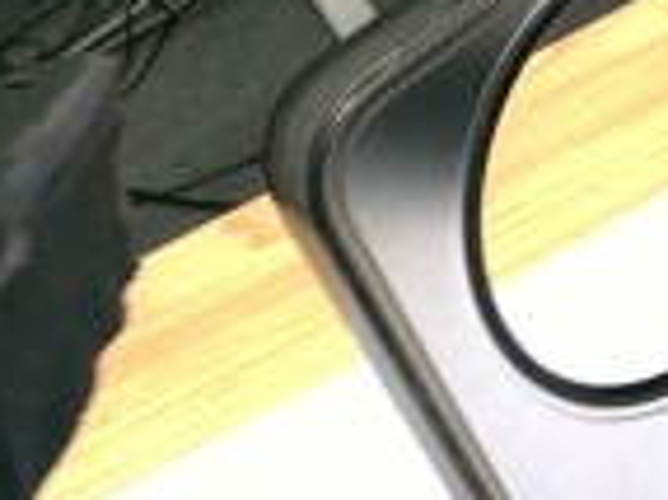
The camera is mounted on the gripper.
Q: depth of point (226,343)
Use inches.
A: 12.4 inches.
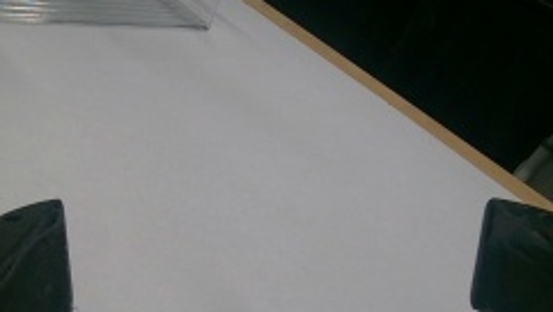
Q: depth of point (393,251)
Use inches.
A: 11.2 inches.
